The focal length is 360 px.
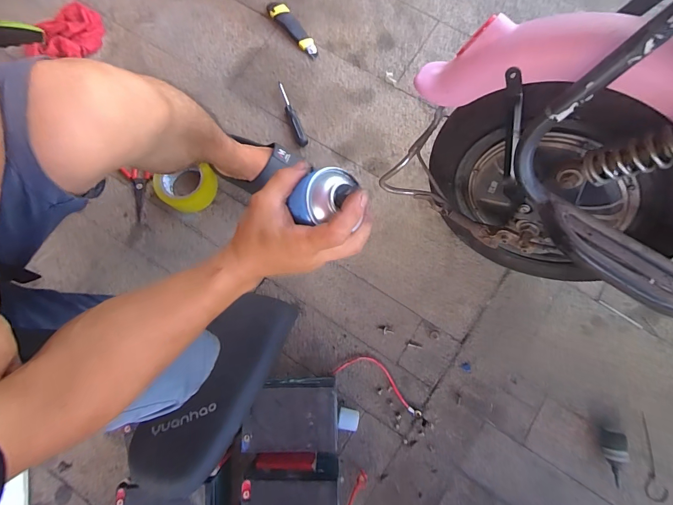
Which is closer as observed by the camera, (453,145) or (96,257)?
(453,145)

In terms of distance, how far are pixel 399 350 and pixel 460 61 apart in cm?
46.4

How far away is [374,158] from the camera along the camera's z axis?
742 millimetres

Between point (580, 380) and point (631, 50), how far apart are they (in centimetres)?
54.0

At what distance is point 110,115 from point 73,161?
5.1cm

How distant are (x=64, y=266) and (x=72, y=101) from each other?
54.5 cm

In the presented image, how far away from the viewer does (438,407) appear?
623mm

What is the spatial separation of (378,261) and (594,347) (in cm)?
41.6

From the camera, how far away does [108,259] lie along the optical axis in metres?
0.70

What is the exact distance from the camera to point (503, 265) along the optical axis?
2.171 ft

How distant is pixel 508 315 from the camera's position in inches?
26.18

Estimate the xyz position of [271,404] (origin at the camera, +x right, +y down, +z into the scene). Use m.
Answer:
(-0.100, 0.235, 0.545)

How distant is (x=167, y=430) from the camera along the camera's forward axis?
0.49 m

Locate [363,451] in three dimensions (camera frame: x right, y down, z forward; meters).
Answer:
(0.047, 0.346, 0.614)

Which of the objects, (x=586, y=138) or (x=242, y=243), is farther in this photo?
(x=586, y=138)

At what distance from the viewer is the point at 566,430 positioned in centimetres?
60.7

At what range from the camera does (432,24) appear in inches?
31.87

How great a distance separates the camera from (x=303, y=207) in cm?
32.0

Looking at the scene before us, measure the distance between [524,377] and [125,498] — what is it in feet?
2.22

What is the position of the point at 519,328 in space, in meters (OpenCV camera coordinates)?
(0.340, 0.142, 0.659)

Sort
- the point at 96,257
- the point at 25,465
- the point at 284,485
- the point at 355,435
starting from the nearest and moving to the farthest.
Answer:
1. the point at 25,465
2. the point at 284,485
3. the point at 355,435
4. the point at 96,257

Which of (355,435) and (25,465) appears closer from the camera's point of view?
(25,465)

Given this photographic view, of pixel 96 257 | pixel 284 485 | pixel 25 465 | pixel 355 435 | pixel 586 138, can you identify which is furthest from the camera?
pixel 96 257
